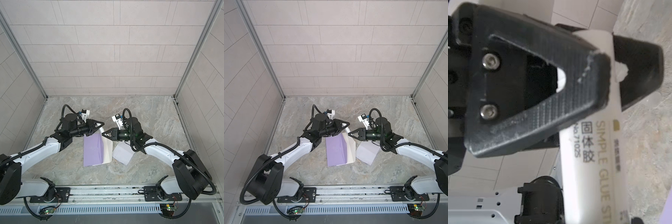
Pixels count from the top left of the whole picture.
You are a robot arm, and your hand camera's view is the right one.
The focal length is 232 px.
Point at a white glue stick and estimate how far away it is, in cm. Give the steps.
Pixel: (597, 182)
Edges: (560, 161), (621, 160)
Apparent size = sqrt((621 - 560)^2 + (161 - 160)^2) = 61 px
Physical size: about 2.1 cm
Depth = focal length * physical size / apparent size = 232 * 2.1 / 61 = 8.0 cm
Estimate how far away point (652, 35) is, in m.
0.446
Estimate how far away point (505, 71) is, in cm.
10.8
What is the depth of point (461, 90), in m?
0.115
